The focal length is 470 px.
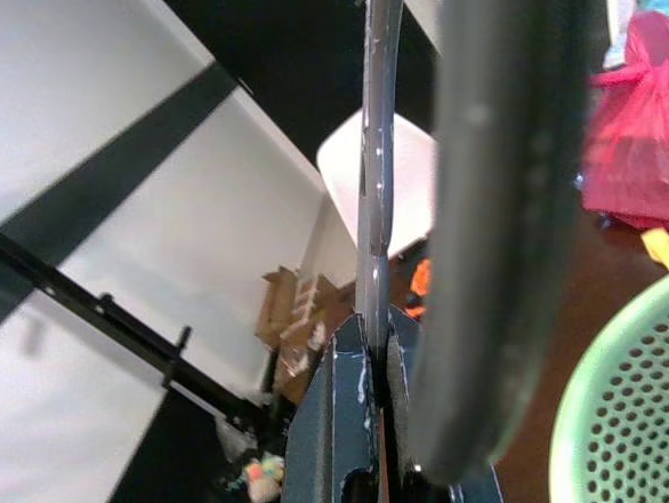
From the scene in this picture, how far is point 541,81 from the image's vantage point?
62 mm

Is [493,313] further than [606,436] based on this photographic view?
No

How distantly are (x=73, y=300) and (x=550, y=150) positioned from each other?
56.76 inches

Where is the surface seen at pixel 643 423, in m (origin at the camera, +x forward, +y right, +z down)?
(0.314, 0.211, 0.117)

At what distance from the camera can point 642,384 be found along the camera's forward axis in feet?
1.031

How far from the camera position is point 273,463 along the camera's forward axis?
1276 mm

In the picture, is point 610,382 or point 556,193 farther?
point 610,382

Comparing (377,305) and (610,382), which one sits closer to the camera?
(377,305)

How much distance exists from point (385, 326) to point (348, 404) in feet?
0.072

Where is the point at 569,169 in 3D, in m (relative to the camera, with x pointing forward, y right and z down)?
(0.069, 0.035, -0.012)

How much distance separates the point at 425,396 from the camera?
0.272 ft

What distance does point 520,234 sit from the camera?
6.7cm

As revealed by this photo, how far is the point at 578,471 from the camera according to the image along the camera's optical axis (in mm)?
288

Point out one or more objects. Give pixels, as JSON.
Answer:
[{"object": "thin grey metal hanger", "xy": [375, 151]}]

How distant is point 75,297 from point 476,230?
4.712ft

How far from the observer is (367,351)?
0.306ft

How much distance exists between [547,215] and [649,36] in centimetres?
46.2

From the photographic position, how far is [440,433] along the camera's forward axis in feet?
0.266
